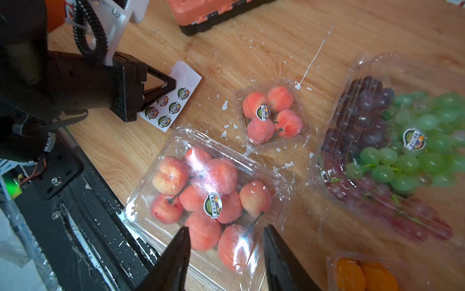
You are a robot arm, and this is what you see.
in this photo, which way does the small peach box at pixel (x=271, y=113) have to slide to end up at the grape box at pixel (x=390, y=141): right or left?
(1) right
(2) left
1
Hey, the place where the big peach box at pixel (x=201, y=191) is: how would the grape box at pixel (x=390, y=141) have to move to get there, in the camera's left/right, up/down and forward/back?
(1) left by 23.0 cm, up by 5.7 cm, back by 0.3 cm
(2) left by 23.0 cm, down by 5.7 cm, back by 0.3 cm
(3) right by 23.0 cm, up by 5.7 cm, back by 0.3 cm
(4) right by 23.0 cm, down by 5.7 cm, back by 0.3 cm
2
The gripper won't move. Which way, right or left in this image, does the orange box at pixel (x=365, y=274) have to travel to get in line with it?
(1) right
(2) left
2
In the image, is the orange box at pixel (x=365, y=274) up or down from the small peach box at pixel (x=271, y=113)?
(1) up
(2) down
2
